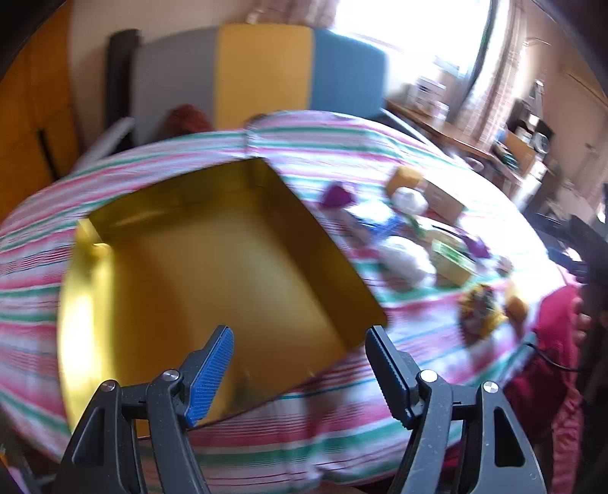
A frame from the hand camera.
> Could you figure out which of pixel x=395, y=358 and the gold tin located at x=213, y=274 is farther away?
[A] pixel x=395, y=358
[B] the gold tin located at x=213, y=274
B
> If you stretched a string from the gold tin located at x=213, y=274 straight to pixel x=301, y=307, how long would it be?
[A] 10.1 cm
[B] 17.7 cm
A
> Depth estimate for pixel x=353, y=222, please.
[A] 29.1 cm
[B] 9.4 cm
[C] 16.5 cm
A
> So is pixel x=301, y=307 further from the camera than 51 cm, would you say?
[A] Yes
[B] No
B
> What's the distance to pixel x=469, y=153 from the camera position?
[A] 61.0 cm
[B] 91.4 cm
B
